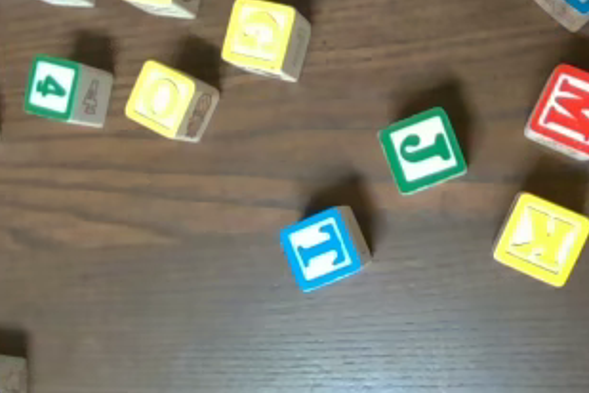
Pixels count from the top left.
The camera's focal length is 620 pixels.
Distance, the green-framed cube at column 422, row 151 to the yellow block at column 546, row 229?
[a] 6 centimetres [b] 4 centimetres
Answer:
[a]
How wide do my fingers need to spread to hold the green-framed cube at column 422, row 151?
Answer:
3 centimetres
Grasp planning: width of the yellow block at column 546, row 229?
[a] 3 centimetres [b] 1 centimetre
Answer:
[a]
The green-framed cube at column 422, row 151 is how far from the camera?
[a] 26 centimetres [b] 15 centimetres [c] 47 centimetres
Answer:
[a]
